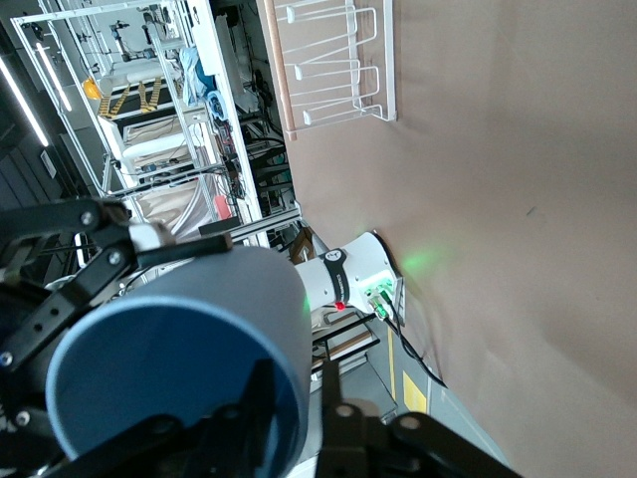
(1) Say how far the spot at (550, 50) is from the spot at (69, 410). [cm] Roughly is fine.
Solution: It comes to 48 cm.
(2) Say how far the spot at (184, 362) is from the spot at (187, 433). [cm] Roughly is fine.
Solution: It comes to 8 cm.
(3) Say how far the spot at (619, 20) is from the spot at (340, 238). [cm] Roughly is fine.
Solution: It comes to 94 cm.
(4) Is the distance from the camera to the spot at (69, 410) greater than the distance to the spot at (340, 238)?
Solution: no
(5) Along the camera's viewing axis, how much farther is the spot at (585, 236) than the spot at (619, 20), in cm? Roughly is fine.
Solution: I'd say 9 cm.
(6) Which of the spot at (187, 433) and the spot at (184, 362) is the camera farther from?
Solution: I think the spot at (184, 362).
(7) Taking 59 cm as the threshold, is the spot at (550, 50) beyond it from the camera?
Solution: no
